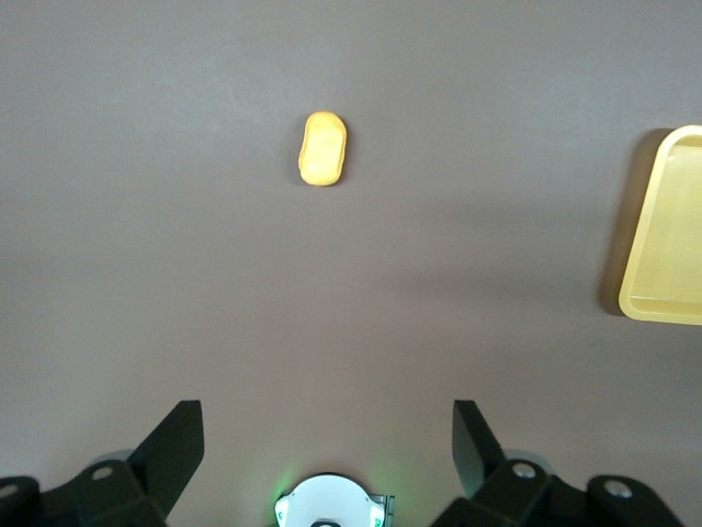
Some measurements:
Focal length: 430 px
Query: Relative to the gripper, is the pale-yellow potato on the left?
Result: Yes.
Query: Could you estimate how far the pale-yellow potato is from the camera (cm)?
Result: About 53.3 centimeters.
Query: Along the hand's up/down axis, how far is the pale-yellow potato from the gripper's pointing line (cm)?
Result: 17.6 centimeters up.
